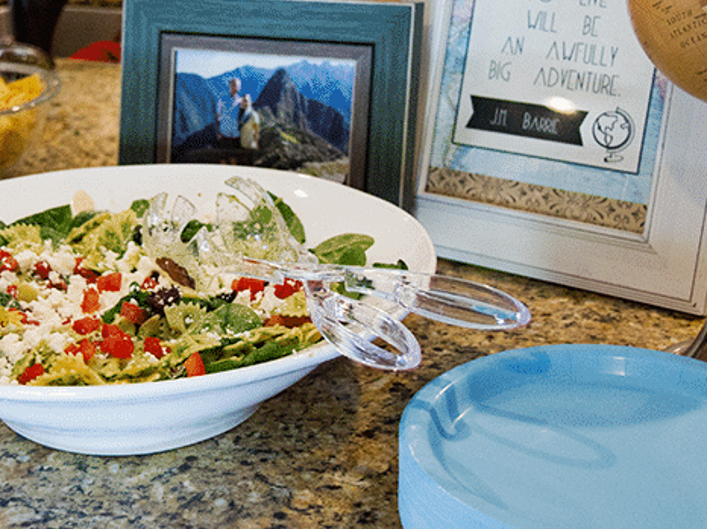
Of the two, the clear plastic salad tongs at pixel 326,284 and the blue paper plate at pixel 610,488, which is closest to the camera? The blue paper plate is the nearer one.
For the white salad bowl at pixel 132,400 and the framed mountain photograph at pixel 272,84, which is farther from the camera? The framed mountain photograph, I'd say.
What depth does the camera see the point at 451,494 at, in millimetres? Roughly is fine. 811 mm or so.
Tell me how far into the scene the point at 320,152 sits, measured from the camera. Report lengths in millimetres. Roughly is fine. Approximately 1220 mm.
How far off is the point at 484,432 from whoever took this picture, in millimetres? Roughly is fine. Somewhere near 880 mm.
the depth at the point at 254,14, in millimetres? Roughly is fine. 1241 mm, roughly.
